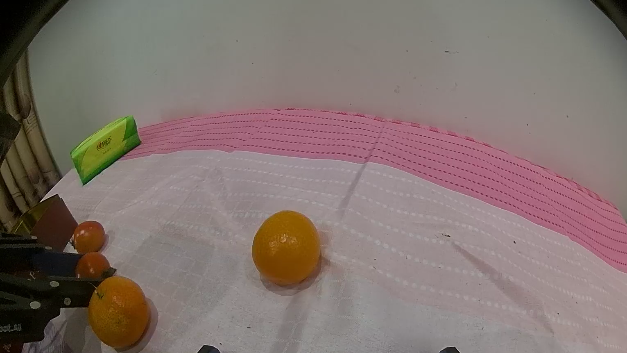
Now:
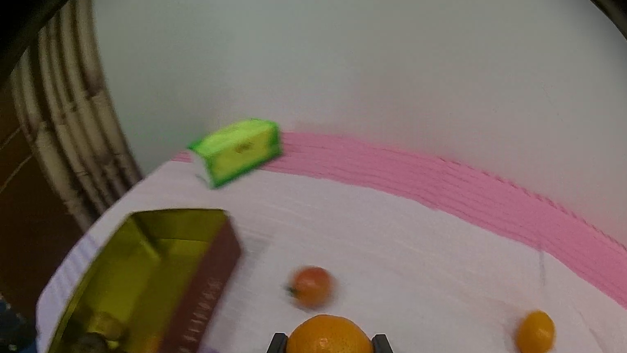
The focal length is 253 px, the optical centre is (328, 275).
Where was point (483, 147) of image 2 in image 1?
[319, 85]
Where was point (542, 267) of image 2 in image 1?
[359, 178]
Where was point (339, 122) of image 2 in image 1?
[192, 103]
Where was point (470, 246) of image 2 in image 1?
[252, 173]
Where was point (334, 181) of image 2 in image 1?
[160, 153]
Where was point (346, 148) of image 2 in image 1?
[191, 124]
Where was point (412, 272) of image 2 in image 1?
[171, 211]
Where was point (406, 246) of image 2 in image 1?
[180, 190]
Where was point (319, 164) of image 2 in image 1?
[160, 143]
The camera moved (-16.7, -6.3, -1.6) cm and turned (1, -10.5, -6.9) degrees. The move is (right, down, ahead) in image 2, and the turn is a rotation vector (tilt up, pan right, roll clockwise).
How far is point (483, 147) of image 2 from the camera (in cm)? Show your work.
Match in image 1: (319, 85)
Lens distortion: too large to triangulate
Depth ≈ 29.7 cm
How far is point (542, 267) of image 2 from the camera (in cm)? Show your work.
Match in image 1: (359, 178)
Lens distortion: too large to triangulate
Depth ≈ 20.6 cm
